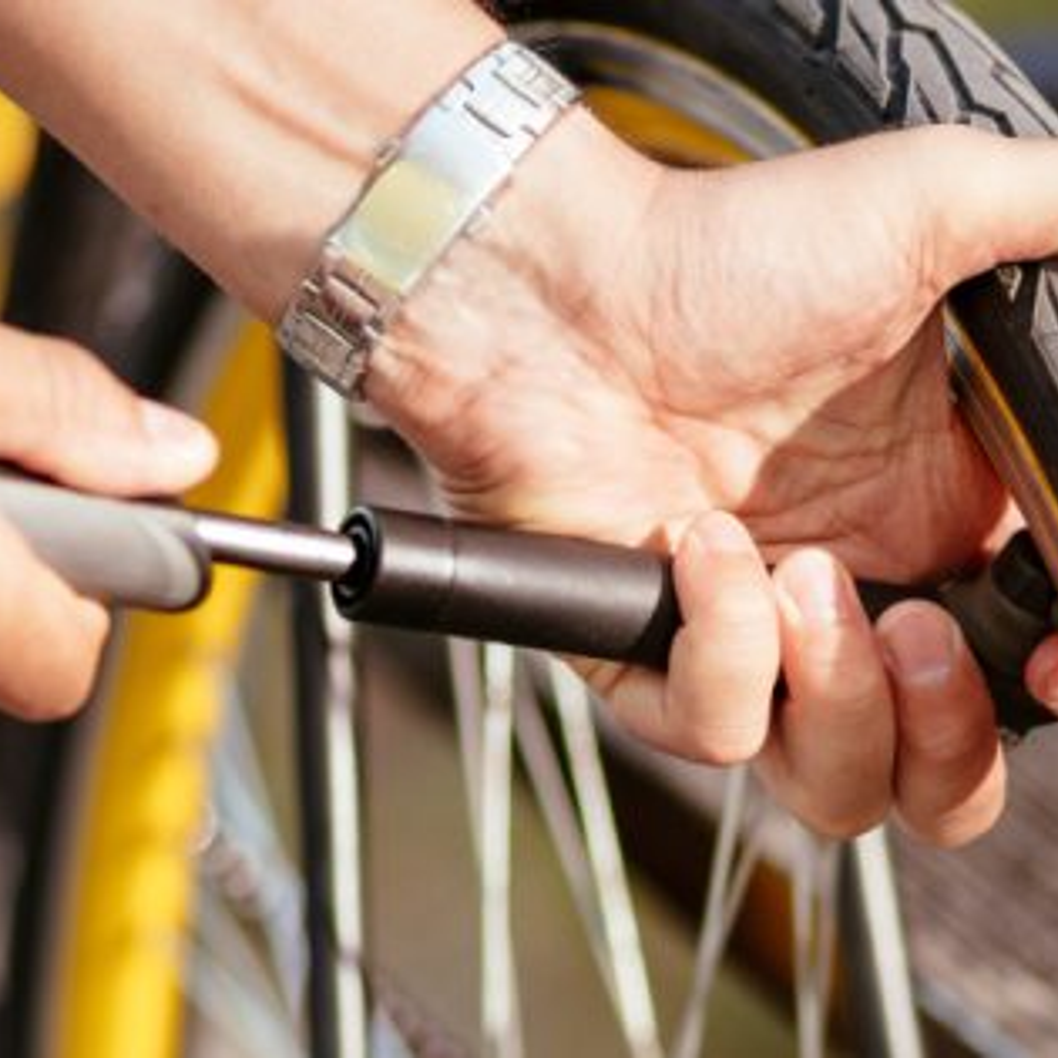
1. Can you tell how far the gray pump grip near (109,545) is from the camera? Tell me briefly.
Depth: 0.870 m.
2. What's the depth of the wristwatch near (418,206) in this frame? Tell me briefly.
About 0.955 m.
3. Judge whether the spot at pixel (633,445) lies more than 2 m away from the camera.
no
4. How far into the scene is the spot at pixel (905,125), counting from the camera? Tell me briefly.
Somewhere near 0.883 m.
